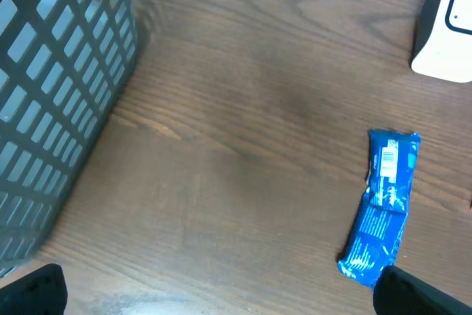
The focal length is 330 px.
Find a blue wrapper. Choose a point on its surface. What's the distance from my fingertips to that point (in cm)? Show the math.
Where the fingertips would meet: pixel (214, 283), depth ≈ 9.5 cm
Blue wrapper: pixel (383, 211), depth ≈ 37.5 cm
Ahead = object depth - fingertip depth = 37.5 - 9.5 = 28.0 cm
Right of the fingertips ≈ 19.3 cm
Down from the fingertips ≈ 1.6 cm
Distance = √(ahead² + right² + down²) = √(28.0² + 19.3² + 1.6²) = 34.0 cm
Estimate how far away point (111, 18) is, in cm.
31.3
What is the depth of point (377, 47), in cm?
46.0
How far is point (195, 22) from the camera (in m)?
0.469
